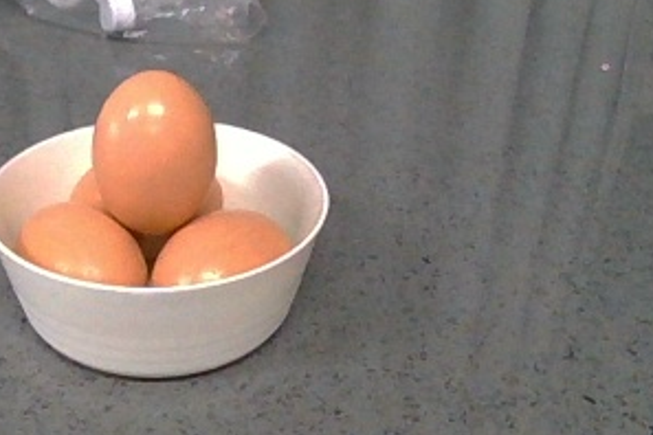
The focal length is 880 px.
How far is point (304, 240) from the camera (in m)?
0.282
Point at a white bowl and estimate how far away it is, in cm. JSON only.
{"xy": [152, 332], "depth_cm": 27.3}
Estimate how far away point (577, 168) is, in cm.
43.3
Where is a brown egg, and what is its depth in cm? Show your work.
Pixel: (69, 238)
Edge pixels: (23, 227), (143, 257)
Size in the image = sqrt((143 - 23)^2 + (257 - 227)^2) = 124 px
Physical size: about 4.3 cm
Distance from the camera = focal length * physical size / size in the image = 880 * 4.3 / 124 = 30.5 cm
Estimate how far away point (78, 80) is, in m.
0.527
